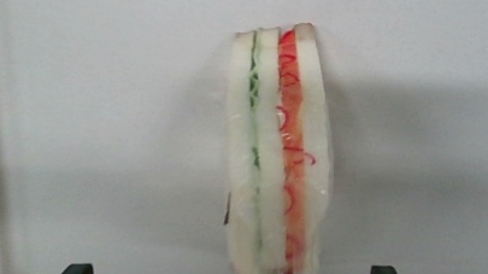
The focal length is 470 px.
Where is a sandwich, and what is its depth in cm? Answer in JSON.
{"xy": [277, 178], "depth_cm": 21.5}
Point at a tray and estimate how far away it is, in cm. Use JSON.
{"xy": [98, 68], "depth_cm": 28.3}
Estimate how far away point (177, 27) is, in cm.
27.5
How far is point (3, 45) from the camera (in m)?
0.282
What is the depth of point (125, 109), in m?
0.289
